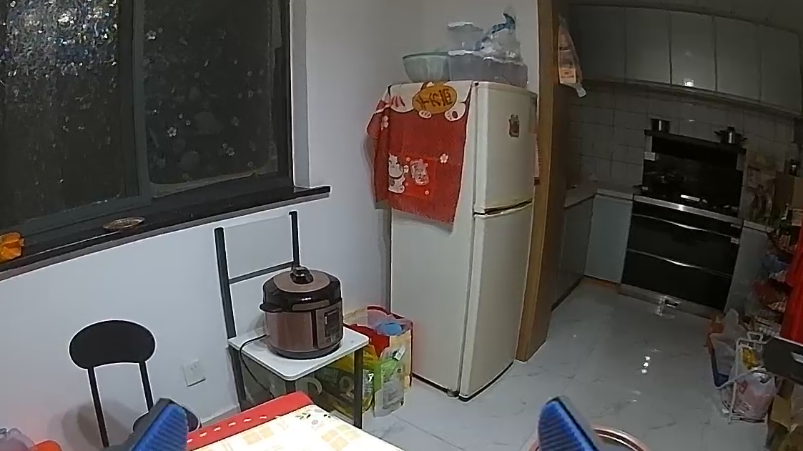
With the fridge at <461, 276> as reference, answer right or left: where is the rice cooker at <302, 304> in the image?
Left.
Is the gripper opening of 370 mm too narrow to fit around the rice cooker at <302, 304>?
No.
